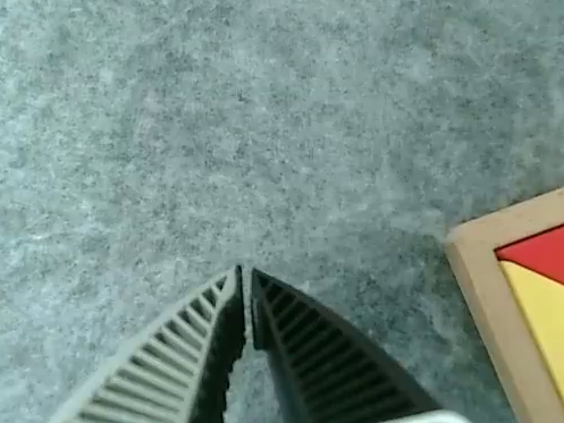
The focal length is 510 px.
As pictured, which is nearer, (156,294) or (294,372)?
(294,372)

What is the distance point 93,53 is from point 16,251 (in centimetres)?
5.5

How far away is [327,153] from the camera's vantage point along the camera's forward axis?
135 mm

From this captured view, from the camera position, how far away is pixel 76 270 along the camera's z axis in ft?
0.421

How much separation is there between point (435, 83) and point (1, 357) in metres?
0.129

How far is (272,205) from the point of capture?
0.132 m

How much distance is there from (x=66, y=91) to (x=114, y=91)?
12mm

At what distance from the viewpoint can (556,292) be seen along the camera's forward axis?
127mm

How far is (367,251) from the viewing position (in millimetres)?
131

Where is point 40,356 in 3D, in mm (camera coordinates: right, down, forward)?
(-58, 35, 125)

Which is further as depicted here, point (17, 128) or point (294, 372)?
point (17, 128)

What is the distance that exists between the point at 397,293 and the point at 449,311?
1.4cm

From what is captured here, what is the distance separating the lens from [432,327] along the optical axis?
0.129 metres

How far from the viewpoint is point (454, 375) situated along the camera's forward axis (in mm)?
127

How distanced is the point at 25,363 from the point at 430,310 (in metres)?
0.099

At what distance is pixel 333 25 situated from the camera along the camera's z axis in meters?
0.140

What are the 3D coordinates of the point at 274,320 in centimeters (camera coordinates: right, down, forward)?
(-0.2, 2.2, 10.3)

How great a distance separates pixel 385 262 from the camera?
13.0 centimetres

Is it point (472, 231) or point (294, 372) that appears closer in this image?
point (294, 372)

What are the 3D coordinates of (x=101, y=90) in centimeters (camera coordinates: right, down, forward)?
(-4.7, -3.2, 13.6)
